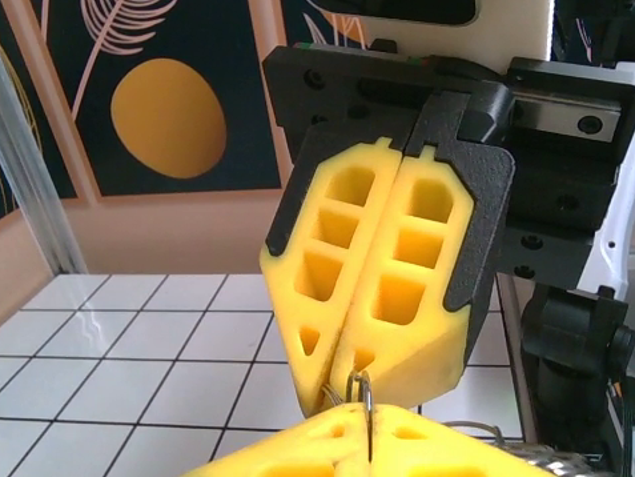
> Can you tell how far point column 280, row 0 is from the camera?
Estimated at 685 mm.
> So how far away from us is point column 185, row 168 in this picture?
The depth is 834 mm.
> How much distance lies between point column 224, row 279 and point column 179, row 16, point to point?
Approximately 374 mm.
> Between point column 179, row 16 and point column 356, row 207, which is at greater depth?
It would be point column 179, row 16.
